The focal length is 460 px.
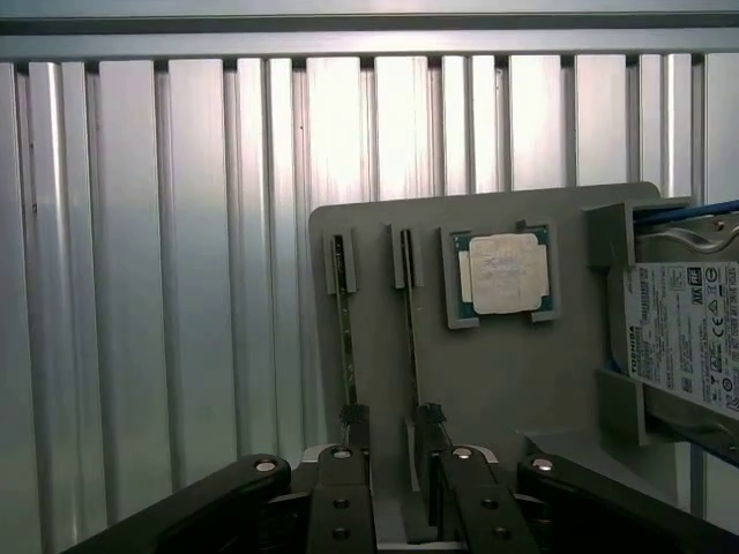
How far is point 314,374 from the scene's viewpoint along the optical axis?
269 millimetres

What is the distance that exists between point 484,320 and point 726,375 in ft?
0.38

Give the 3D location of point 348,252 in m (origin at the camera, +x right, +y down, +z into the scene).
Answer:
(-0.010, -0.016, 0.239)

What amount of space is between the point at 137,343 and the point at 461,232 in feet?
0.65

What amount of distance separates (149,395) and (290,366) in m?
0.09

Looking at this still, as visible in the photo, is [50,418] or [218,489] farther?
[50,418]

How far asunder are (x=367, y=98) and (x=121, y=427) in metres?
0.24

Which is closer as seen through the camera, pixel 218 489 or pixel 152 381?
pixel 218 489

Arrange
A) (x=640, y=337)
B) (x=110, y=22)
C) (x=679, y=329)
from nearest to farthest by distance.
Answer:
(x=679, y=329) → (x=640, y=337) → (x=110, y=22)

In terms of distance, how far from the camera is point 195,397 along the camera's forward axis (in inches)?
10.52

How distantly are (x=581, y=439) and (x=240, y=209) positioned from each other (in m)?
0.24

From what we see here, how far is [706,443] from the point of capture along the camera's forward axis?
194 mm

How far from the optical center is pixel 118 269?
264mm

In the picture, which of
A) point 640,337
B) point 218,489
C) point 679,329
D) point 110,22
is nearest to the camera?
point 218,489

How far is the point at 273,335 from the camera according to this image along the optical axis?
0.27 m

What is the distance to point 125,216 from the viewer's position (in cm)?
26.4

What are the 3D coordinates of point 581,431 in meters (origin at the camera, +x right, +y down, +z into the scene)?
(0.126, 0.088, 0.268)

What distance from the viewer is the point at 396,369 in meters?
0.26

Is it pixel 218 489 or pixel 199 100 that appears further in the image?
pixel 199 100

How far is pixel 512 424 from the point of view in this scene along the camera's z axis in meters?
0.27

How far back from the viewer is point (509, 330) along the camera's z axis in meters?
0.26

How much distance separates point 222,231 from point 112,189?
68 mm

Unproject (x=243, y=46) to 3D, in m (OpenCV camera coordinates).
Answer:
(-0.073, -0.138, 0.264)
